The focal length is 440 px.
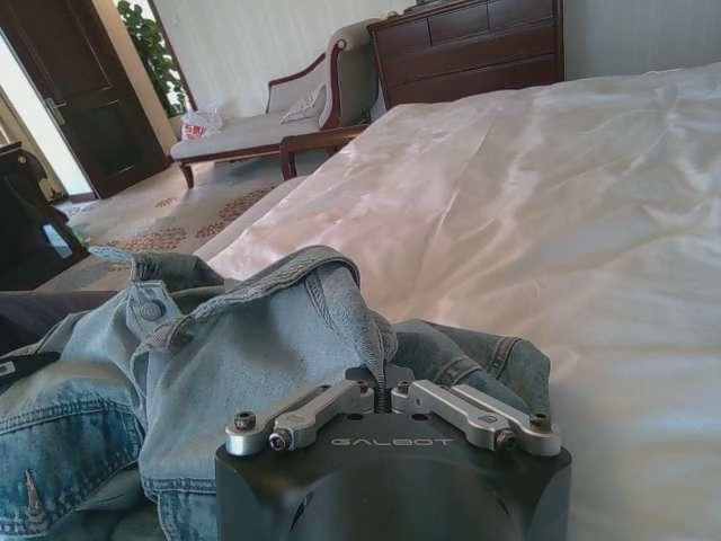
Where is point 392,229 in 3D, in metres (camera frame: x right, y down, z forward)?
(0.064, -0.076, 0.755)

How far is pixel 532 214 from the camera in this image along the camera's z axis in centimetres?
67.5

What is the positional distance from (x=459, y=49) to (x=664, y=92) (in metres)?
1.911

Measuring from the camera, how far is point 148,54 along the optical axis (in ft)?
16.877

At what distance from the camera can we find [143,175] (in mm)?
4759

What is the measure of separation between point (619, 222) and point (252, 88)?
155.11 inches

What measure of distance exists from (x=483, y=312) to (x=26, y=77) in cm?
481.4

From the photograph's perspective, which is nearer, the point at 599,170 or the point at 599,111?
the point at 599,170

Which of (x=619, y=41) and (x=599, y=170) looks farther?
(x=619, y=41)

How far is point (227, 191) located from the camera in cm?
357.5

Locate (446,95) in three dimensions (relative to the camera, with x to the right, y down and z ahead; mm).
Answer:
(608, -1185, 2915)

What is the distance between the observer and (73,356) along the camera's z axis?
370 millimetres

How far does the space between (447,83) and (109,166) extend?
348.8 cm

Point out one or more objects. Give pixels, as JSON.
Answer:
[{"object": "jacket", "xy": [260, 339]}]

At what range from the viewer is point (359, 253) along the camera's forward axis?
2.355 feet

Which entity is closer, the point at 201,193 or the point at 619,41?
the point at 619,41

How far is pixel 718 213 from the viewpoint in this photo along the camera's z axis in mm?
579

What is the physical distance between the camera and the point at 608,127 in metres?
0.968
